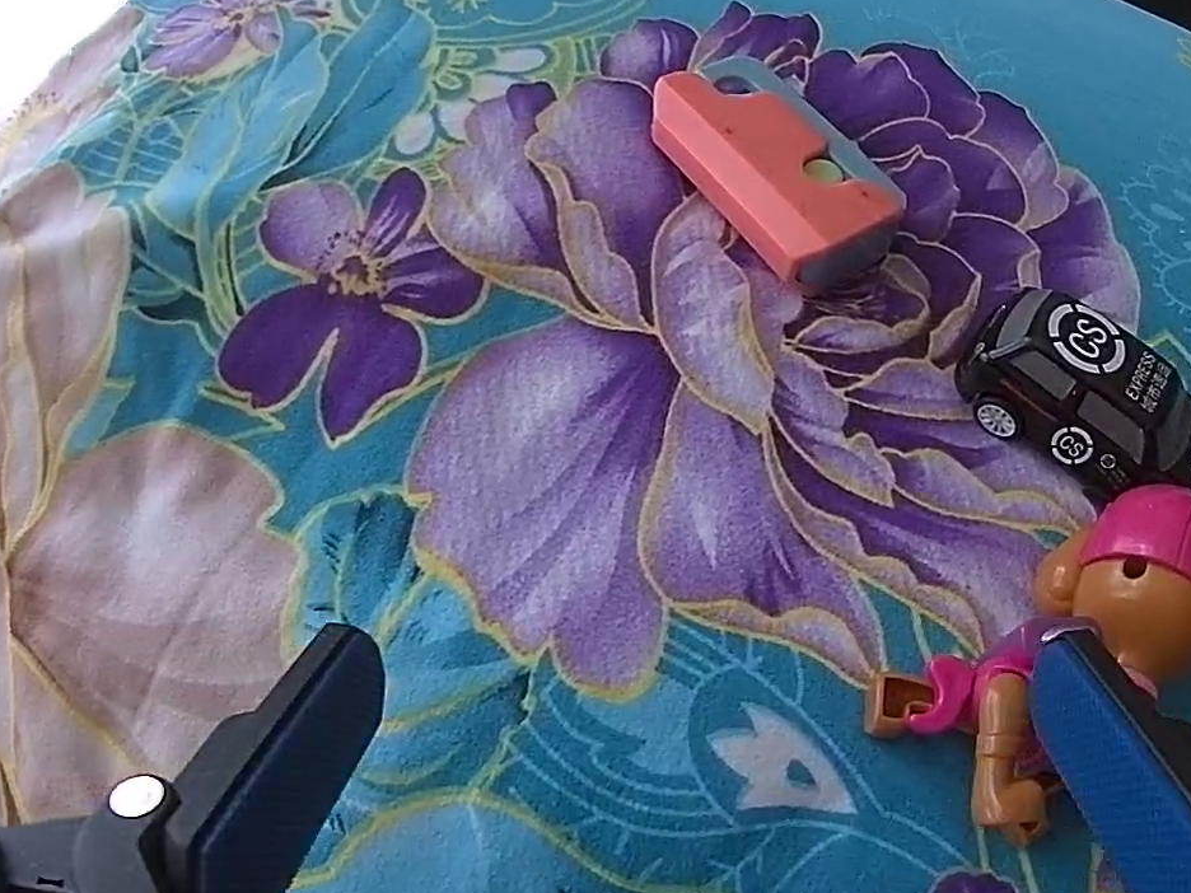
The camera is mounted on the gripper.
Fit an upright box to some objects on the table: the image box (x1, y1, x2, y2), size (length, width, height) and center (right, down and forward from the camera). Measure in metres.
- orange and blue toy: [651, 57, 906, 293], [0.071, 0.038, 0.016], [0.042, -0.068, 0.183] m

